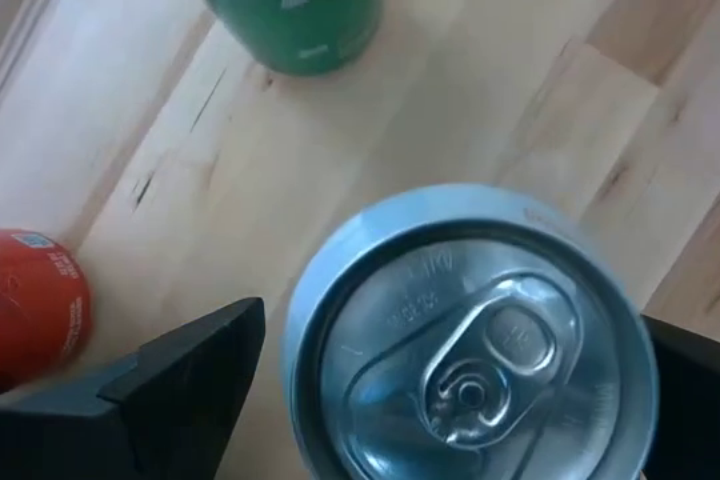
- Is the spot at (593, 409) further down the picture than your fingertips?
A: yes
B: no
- A
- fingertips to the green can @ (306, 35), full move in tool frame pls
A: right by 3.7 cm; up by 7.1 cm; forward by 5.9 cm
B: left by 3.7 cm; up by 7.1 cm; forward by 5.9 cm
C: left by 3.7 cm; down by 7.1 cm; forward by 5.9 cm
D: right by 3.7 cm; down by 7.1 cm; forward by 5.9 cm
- B
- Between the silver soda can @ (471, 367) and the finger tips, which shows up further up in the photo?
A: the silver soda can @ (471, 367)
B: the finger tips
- B
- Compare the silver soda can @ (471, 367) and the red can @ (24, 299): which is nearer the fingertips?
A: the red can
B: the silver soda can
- B
